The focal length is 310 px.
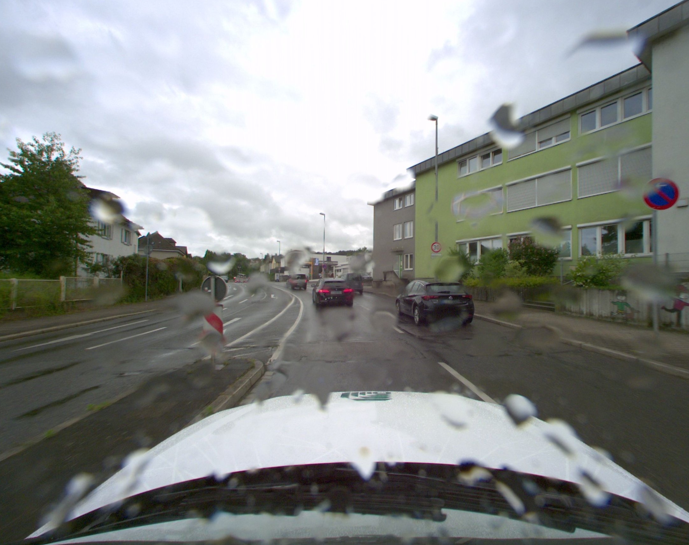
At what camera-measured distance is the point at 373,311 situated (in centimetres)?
1400

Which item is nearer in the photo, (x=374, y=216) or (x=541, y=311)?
(x=541, y=311)

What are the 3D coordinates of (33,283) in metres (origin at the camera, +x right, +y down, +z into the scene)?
(-11.98, 0.44, 12.68)

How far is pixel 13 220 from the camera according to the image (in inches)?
607

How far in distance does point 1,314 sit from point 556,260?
75.4 feet

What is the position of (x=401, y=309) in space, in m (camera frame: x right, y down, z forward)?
(2.27, 1.39, 11.81)

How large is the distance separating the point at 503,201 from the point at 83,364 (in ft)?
69.1

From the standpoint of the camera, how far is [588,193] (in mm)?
15120

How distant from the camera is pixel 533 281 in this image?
13.6 meters

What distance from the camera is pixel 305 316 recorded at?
1203cm

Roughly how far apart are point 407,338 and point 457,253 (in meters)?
14.0

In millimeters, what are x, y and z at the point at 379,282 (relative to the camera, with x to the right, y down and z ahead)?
(4055, 1155, 33978)

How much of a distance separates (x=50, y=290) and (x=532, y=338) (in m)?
17.6

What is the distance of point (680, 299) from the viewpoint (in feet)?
22.9

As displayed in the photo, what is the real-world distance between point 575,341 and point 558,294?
549 centimetres

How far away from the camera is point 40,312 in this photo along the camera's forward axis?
12574 mm

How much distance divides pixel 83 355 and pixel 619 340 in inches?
440

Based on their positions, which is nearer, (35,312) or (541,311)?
(541,311)

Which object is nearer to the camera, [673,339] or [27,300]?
[673,339]

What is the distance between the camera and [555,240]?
16.2 meters

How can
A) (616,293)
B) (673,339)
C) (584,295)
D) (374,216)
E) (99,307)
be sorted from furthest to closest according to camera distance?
1. (374,216)
2. (99,307)
3. (584,295)
4. (616,293)
5. (673,339)

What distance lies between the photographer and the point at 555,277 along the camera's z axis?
1635cm

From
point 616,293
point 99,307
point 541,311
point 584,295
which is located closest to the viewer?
point 616,293
